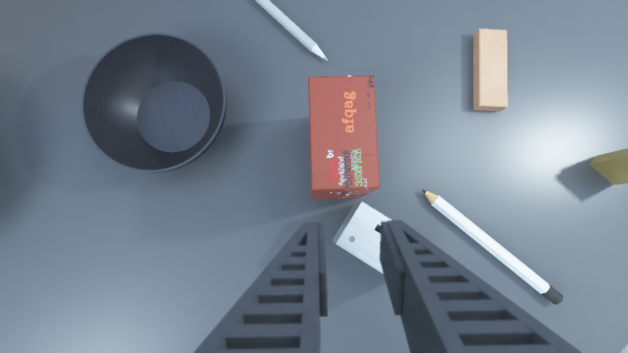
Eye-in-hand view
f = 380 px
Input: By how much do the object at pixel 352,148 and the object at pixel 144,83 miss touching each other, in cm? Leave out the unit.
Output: 6.7
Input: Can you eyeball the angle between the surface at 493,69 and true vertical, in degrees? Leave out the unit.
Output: 90
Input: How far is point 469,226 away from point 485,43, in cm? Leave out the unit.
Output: 16.7
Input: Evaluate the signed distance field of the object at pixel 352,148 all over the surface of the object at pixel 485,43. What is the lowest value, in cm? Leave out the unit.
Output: 10.8
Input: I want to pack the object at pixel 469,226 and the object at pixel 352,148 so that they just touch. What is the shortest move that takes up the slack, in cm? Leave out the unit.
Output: 5.4
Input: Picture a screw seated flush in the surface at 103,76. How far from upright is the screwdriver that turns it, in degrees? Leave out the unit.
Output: 75
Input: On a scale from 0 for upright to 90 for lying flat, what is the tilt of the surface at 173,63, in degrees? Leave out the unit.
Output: 35
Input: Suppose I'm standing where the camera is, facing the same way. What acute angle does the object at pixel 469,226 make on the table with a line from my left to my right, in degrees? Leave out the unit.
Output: 40
